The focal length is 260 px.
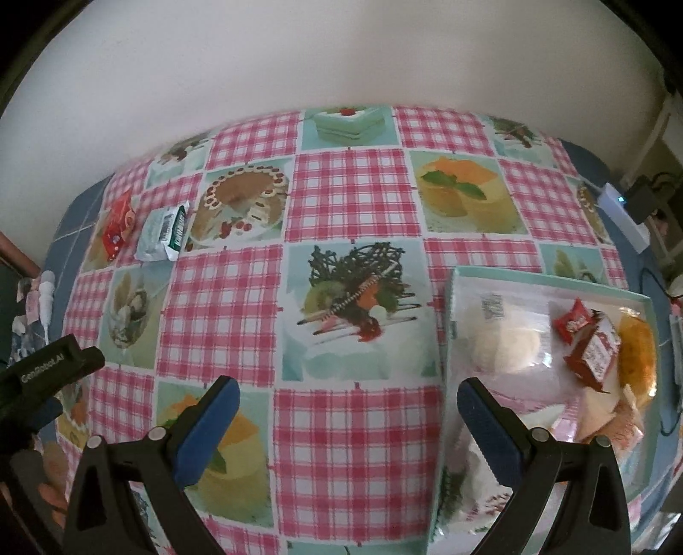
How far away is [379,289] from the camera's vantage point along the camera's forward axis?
20.2cm

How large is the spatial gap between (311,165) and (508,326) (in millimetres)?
242

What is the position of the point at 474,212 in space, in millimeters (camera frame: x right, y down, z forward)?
(125, -85, 224)

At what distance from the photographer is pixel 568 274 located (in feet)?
0.635

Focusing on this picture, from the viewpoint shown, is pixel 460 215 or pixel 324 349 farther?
pixel 460 215

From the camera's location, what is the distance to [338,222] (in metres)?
0.227

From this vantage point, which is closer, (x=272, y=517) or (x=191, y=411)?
(x=191, y=411)

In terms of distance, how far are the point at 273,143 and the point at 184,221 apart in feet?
0.457

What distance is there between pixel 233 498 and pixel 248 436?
0.190 ft

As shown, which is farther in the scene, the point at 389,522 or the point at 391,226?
the point at 391,226

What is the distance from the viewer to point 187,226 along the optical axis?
9.65 inches

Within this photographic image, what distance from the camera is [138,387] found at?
0.181 metres

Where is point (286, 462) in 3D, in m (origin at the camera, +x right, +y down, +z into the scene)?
(-0.042, 0.115, 0.157)

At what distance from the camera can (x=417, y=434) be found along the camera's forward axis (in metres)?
0.160

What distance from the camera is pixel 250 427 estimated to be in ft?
0.551

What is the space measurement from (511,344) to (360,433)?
114 millimetres

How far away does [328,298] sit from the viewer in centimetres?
20.2

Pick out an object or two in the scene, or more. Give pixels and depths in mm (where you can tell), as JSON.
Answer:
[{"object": "pale green tray", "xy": [453, 299], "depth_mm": 160}, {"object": "silver packet", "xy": [163, 233], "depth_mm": 214}, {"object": "white power strip", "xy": [623, 214]}, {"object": "red packet", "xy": [593, 352]}]
